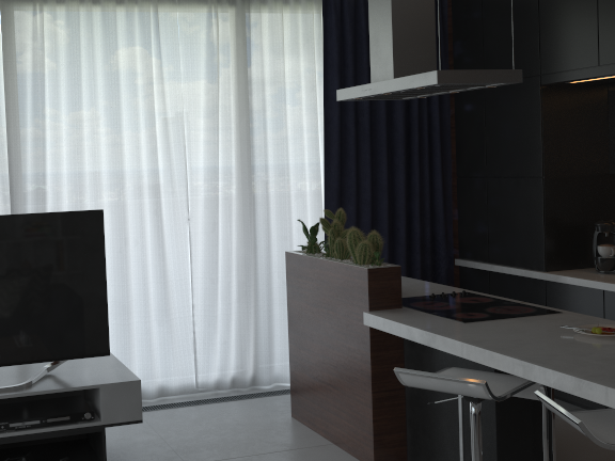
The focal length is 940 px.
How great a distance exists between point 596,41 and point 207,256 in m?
2.61

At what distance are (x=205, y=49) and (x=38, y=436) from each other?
9.22 feet

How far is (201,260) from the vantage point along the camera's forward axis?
6032 millimetres

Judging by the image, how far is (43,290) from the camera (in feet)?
14.2

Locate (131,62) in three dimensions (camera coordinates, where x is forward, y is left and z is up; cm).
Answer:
(573, 108, 104)

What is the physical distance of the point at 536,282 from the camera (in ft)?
19.2

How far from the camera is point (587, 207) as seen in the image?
5854mm

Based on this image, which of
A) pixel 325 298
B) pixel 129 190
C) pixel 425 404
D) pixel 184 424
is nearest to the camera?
pixel 425 404

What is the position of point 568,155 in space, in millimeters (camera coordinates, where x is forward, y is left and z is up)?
(5781, -1544, 450)

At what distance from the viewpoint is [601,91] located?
5848 mm

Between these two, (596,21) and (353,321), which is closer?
(353,321)

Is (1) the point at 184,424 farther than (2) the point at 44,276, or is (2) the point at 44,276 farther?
(1) the point at 184,424

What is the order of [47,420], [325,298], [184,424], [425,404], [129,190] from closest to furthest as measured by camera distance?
[47,420] < [425,404] < [325,298] < [184,424] < [129,190]

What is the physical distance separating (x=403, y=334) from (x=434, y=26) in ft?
5.52

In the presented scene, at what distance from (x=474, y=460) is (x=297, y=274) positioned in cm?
189

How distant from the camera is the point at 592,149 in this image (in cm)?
584

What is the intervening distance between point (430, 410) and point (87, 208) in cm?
251

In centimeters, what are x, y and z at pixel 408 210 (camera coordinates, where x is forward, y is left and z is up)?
(656, -68, 14)

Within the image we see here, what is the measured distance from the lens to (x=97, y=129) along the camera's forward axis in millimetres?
5687

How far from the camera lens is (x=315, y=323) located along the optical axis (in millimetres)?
5100

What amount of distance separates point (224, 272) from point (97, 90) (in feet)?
4.64

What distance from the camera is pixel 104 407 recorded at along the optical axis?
14.0 feet
